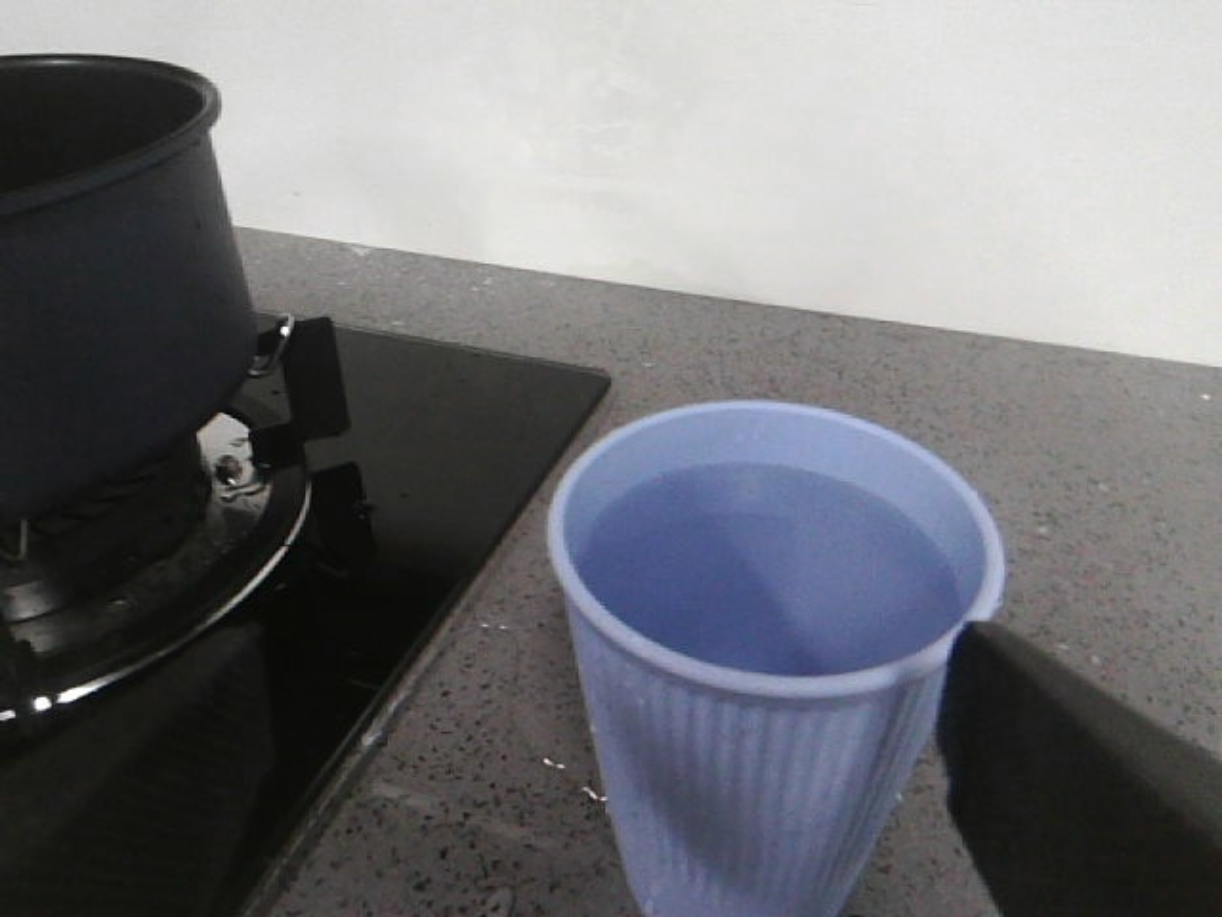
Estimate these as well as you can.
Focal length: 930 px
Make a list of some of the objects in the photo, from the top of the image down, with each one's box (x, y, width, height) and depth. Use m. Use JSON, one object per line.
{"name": "black cooking pot", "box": [0, 55, 256, 467], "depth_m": 0.244}
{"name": "black gas stove", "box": [0, 329, 607, 588], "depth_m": 0.095}
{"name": "light blue plastic cup", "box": [548, 401, 456, 516], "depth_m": 0.225}

